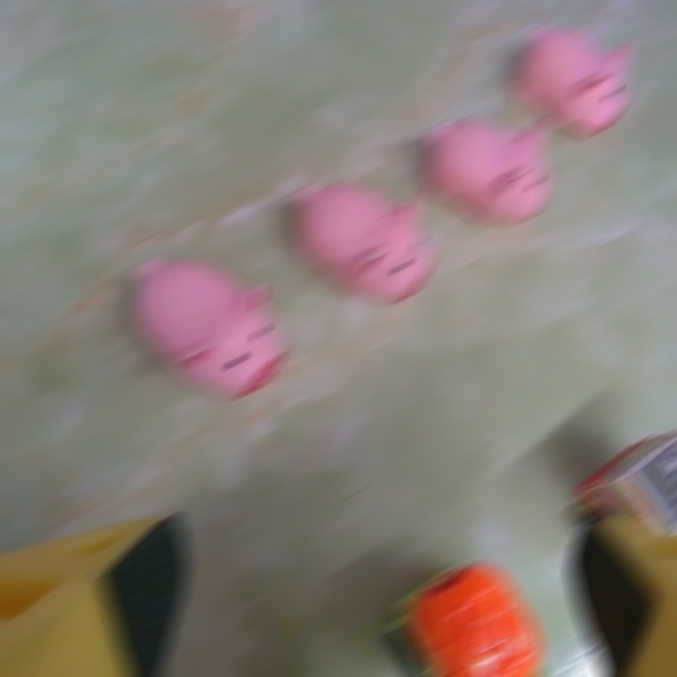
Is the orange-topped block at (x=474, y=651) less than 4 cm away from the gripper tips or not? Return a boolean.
False
